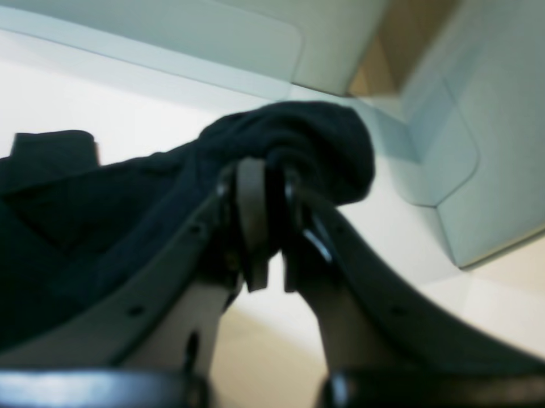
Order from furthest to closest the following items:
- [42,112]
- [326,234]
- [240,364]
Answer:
[42,112] > [240,364] > [326,234]

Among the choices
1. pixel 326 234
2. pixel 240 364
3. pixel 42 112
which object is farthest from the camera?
pixel 42 112

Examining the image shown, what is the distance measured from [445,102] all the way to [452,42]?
0.308ft

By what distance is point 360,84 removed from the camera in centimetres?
62.4

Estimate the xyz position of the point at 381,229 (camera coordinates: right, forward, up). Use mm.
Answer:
(151, 431, -36)

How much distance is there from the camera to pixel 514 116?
1.186 ft

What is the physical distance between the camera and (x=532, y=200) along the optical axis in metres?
0.33

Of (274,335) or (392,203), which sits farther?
(392,203)

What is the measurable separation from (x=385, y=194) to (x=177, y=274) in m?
0.45

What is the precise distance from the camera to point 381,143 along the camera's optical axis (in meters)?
0.53

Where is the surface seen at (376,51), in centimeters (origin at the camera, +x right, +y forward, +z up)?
(23.5, 70.7, 34.6)

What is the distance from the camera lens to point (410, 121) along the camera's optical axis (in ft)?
1.86

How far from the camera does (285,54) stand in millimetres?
533

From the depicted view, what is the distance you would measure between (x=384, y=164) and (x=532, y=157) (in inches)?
7.83

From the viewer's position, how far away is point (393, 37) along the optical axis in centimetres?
66.2

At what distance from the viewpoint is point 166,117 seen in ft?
1.50

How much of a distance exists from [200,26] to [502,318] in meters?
0.61

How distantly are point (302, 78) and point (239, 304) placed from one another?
1.377ft

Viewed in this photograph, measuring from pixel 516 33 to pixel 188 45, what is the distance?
1.553 feet

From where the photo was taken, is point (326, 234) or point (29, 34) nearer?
point (326, 234)

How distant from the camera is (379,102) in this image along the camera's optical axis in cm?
60.0

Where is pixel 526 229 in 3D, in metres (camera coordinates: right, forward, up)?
(0.273, 0.334, -0.028)

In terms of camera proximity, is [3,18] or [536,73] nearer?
[536,73]
